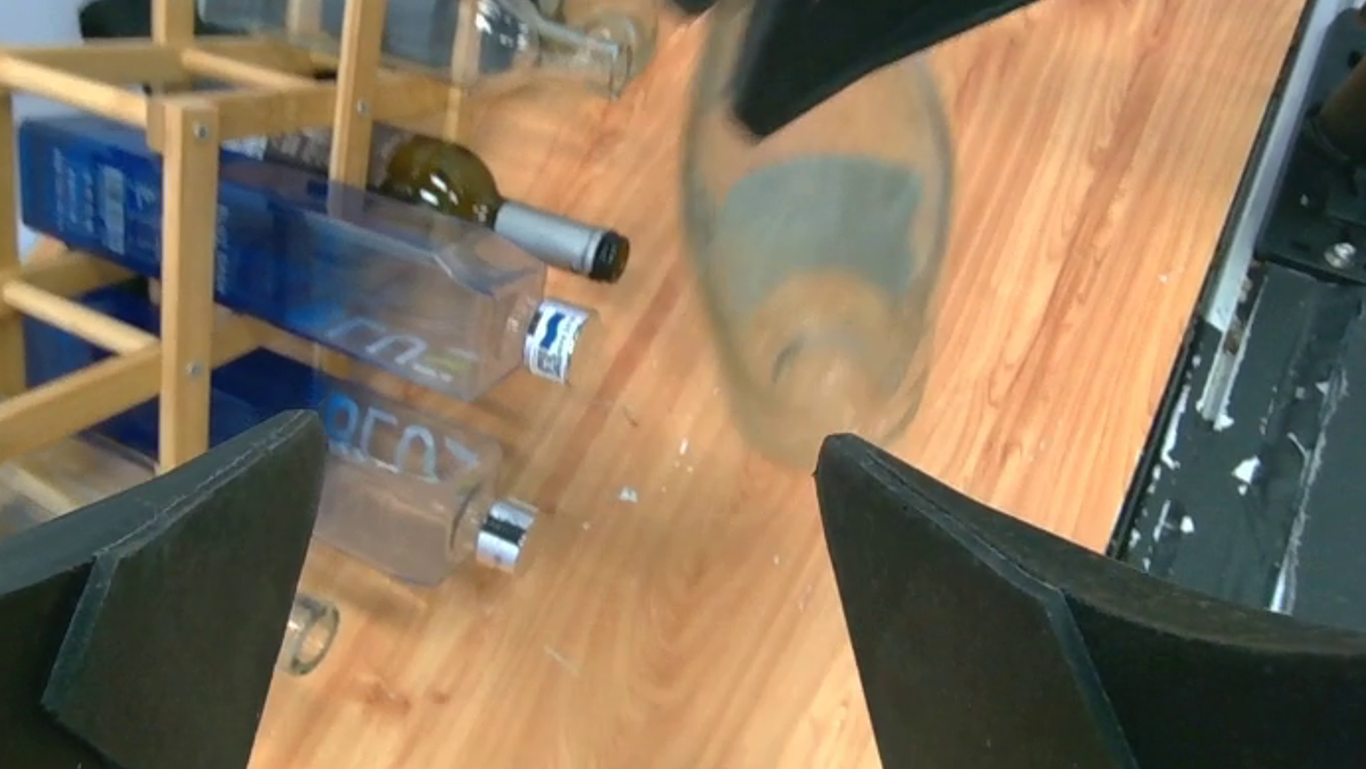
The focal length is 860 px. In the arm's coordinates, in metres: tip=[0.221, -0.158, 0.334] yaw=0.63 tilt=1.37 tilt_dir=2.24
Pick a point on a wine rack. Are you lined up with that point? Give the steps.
Wine rack: pixel (273, 105)
Where the gripper would land if it went straight down: (690, 668)
Gap right in the image ≈ -0.159 m
Gap up in the image ≈ 0.211 m
Image right, in the arm's axes = (cos(yaw), sin(yaw)) = (cos(0.63), sin(0.63)) = (0.808, 0.589)
Image up, in the arm's axes = (-sin(yaw), cos(yaw)) = (-0.589, 0.808)
Move = gap right × image right + gap up × image up = -0.159 × (0.808, 0.589) + 0.211 × (-0.589, 0.808) = (-0.253, 0.077) m
New position = tip + move = (0.221, -0.158) + (-0.253, 0.077) = (-0.032, -0.081) m
Distance to move = √((-0.253)² + 0.077²) = 0.264 m
Lined up (within 0.02 m)? 0.264 ≥ 0.02, so no
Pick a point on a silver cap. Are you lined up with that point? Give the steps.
Silver cap: pixel (511, 516)
Where the gripper would land if it went straight down: (690, 668)
Gap right in the image ≈ -0.073 m
Gap up in the image ≈ 0.056 m
Image right, in the arm's axes = (cos(yaw), sin(yaw)) = (cos(0.63), sin(0.63)) = (0.808, 0.589)
Image up, in the arm's axes = (-sin(yaw), cos(yaw)) = (-0.589, 0.808)
Move = gap right × image right + gap up × image up = -0.073 × (0.808, 0.589) + 0.056 × (-0.589, 0.808) = (-0.092, 0.002) m
New position = tip + move = (0.221, -0.158) + (-0.092, 0.002) = (0.129, -0.156) m
Distance to move = √((-0.092)² + 0.002²) = 0.092 m
Lined up (within 0.02 m)? 0.092 ≥ 0.02, so no
